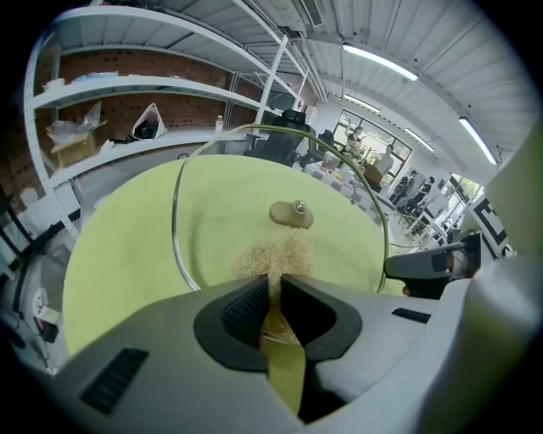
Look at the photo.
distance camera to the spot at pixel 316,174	79.5 centimetres
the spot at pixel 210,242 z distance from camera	14.0 centimetres
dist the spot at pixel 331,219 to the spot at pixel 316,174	62.1 centimetres
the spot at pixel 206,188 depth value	21.1 centimetres
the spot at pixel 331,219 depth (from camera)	25.8 centimetres
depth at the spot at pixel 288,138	158.5 centimetres
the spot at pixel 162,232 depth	12.7 centimetres
